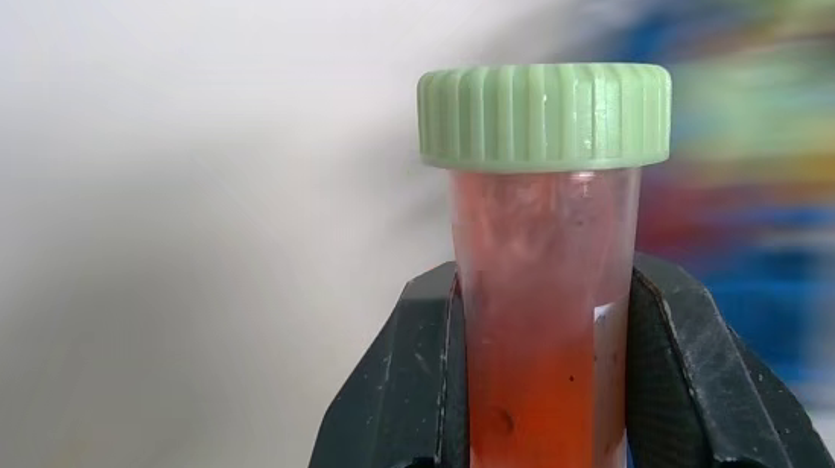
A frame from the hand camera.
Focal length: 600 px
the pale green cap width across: 1.2 cm
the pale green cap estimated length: 3.3 cm
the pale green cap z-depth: 7.1 cm
